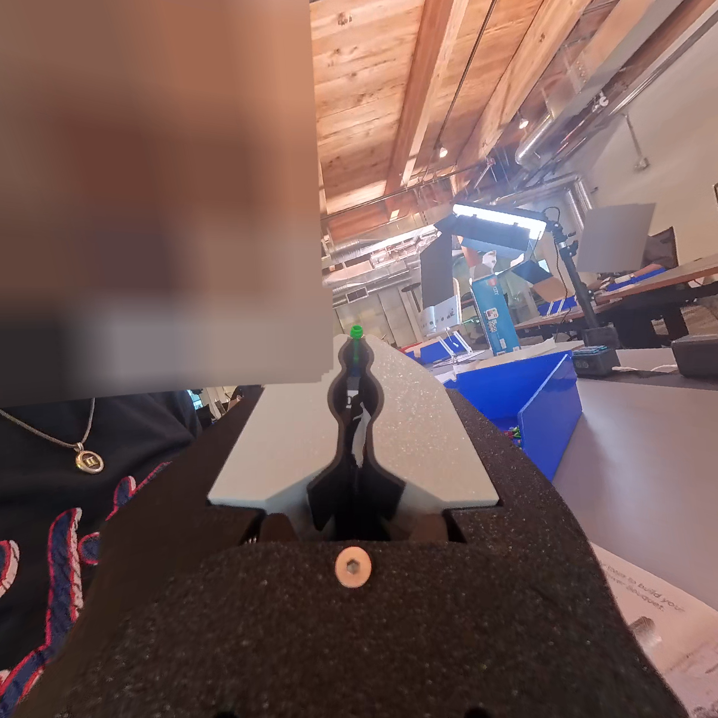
How far does the camera sit from the spot at column 193, row 504?
[A] 0.06 m
[B] 0.13 m
-> A
How far is the spot at column 494, row 68 to the spot at column 193, row 504?
[A] 1.33 m
[B] 3.13 m
[C] 2.04 m
[D] 4.81 m
-> D
i need the depth for the spot at column 494, row 68
[A] 5.65 m
[B] 3.30 m
-> B
How far into the scene is the spot at column 356, row 78, counting from the camera?
[A] 5.72 m
[B] 2.86 m
-> B
What's the depth to the spot at column 147, row 508?
[A] 0.06 m
[B] 0.03 m
-> A
I want to know how far the spot at column 709, row 242 is from the camera.
[A] 1.67 m
[B] 2.44 m
[C] 5.19 m
[D] 3.56 m
-> D
